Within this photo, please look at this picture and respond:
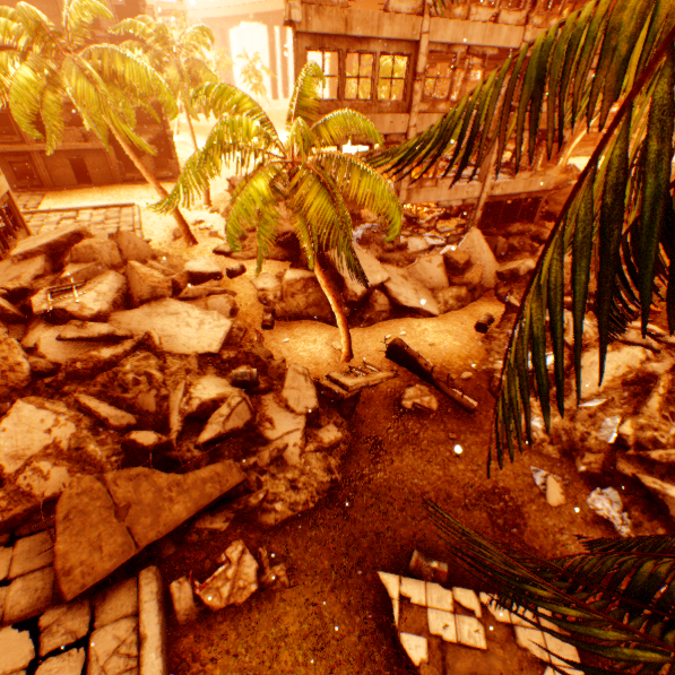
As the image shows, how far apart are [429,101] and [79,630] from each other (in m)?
19.5

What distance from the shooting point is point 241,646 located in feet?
21.8

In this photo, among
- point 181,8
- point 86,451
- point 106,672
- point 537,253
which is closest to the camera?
point 106,672

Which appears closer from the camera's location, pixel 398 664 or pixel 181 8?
pixel 398 664

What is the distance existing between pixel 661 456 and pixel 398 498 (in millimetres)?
6748

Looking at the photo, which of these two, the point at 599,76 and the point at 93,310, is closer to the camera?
the point at 599,76

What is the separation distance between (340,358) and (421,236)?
35.1 ft

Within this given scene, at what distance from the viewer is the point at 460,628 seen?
23.2 ft

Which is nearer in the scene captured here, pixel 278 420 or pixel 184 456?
pixel 184 456

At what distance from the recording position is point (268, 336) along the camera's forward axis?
1530 cm

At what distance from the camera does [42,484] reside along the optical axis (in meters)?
8.45

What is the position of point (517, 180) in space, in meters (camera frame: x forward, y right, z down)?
(19.32, 9.56, -8.33)

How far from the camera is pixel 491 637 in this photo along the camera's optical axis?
23.0 feet

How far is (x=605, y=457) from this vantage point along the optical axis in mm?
9962

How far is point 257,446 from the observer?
1038 centimetres

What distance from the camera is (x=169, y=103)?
17.2 m

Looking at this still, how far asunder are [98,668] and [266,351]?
9.54m

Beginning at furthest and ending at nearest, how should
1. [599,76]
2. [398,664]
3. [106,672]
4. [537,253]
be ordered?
[537,253]
[398,664]
[106,672]
[599,76]

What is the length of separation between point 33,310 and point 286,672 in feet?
44.1

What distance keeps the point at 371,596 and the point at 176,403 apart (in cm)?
680

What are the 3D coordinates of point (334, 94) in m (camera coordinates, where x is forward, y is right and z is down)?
(66.62, -0.62, -44.22)

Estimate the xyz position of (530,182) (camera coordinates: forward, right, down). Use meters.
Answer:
(19.78, 10.53, -8.41)

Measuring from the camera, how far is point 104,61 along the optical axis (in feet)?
52.4
